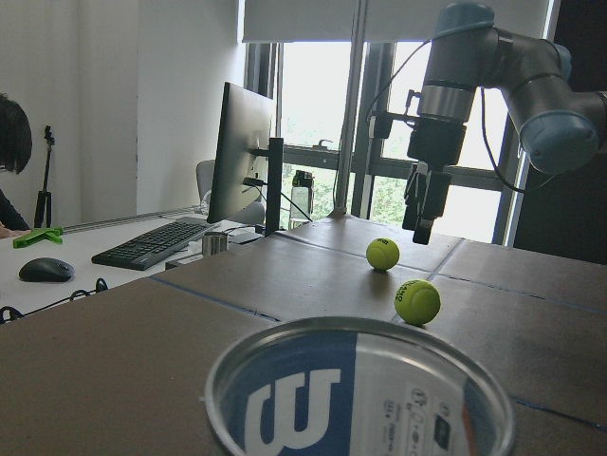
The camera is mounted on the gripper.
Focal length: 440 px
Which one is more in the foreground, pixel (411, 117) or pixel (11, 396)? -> pixel (11, 396)
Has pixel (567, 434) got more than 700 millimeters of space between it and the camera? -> no
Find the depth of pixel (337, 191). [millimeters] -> 1385 millimeters
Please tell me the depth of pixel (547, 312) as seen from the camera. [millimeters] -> 765 millimeters
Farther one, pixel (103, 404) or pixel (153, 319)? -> pixel (153, 319)
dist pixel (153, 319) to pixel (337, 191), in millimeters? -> 880 millimeters
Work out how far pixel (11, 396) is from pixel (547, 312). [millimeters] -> 783 millimeters
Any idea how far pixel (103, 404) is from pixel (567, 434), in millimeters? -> 454 millimeters
